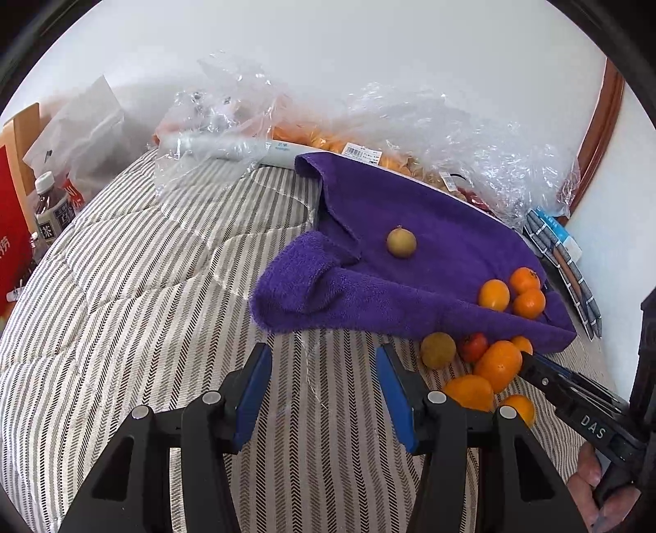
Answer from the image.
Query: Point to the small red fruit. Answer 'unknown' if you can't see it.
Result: <474, 347>
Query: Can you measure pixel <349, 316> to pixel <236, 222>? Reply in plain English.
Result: 5.0 inches
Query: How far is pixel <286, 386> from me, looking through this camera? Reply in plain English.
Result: Around 4.9 inches.
